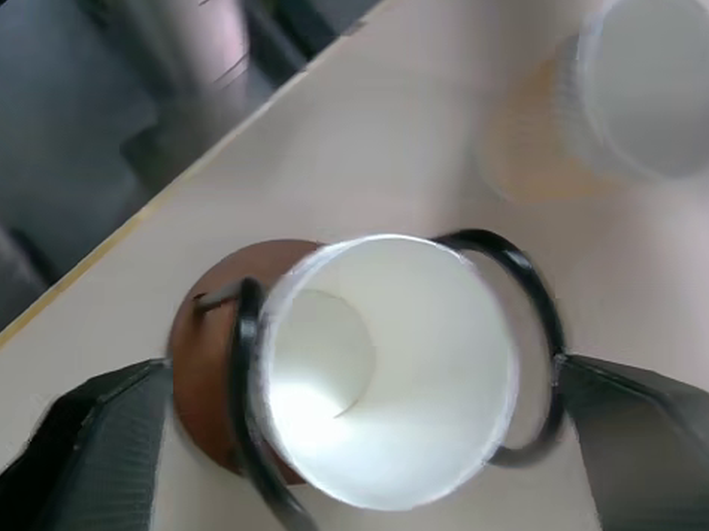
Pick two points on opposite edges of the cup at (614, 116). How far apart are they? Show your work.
True size ~ 6.5 cm
Opposite edges: (556, 53), (673, 178)
Size in pixels = sqrt((673 - 556)**2 + (178 - 53)**2) = 171 px
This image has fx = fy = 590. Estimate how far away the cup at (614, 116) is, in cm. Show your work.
Distance from the camera = focal length * true size / size in pixels = 590 * 6.5 / 171 = 22.4 cm
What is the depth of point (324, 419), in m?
0.260
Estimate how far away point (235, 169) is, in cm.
26.4
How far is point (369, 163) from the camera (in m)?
0.284
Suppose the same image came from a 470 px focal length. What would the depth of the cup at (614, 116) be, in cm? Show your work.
Distance from the camera = focal length * true size / size in pixels = 470 * 6.5 / 171 = 17.9 cm
